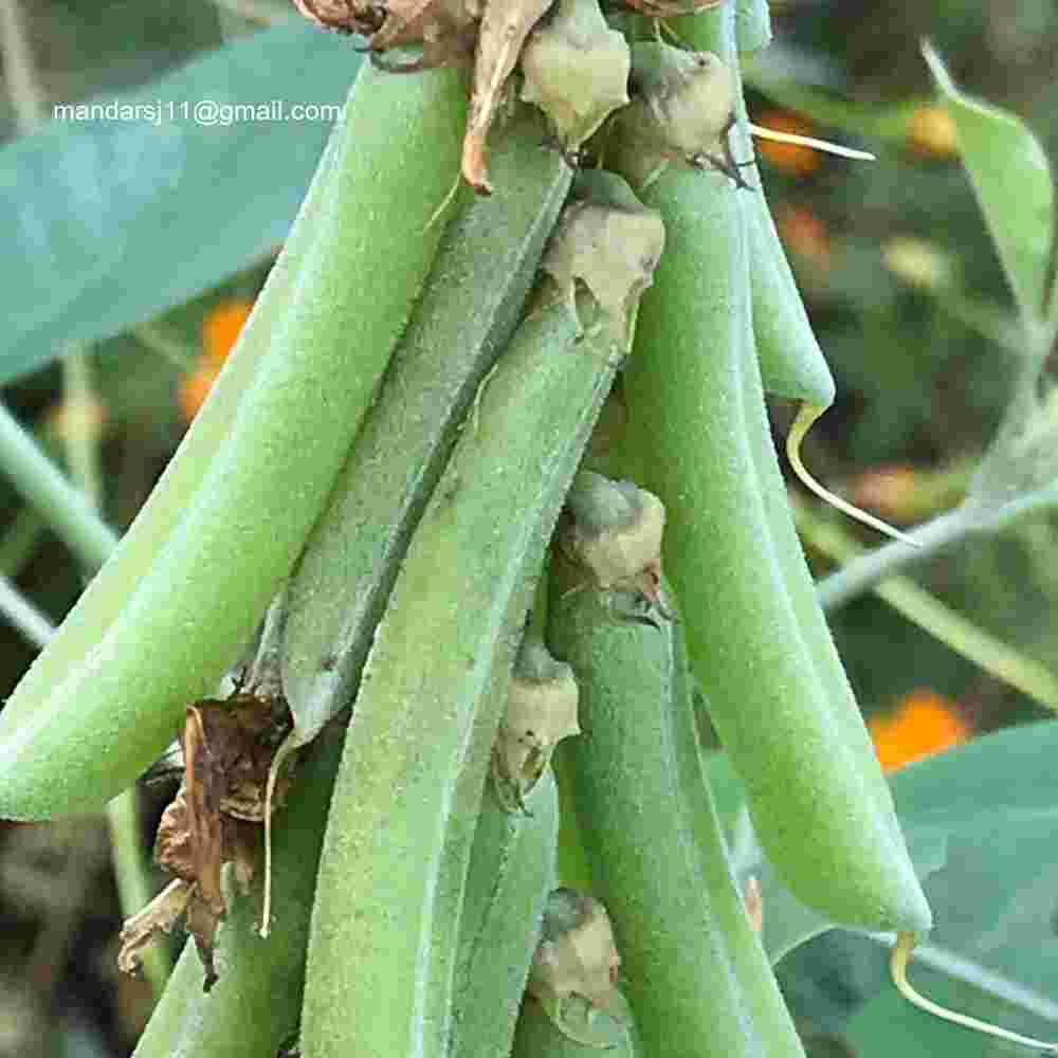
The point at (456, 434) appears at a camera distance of 15 cm.
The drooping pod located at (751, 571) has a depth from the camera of 15 cm.
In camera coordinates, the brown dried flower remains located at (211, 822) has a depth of 15 cm.
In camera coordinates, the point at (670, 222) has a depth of 15 cm.
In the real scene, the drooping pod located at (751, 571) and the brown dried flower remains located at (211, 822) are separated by 3 cm, point to point.
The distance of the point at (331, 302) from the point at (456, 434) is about 1 cm.
